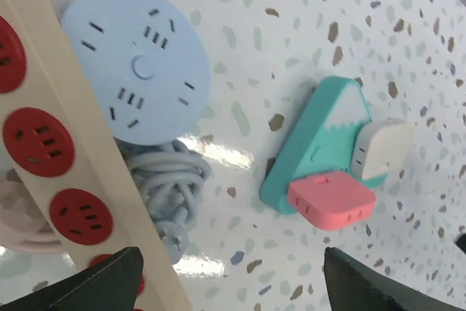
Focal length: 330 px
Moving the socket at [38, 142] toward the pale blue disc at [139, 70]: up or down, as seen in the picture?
Up.

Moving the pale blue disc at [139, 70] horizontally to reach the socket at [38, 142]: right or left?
Left.

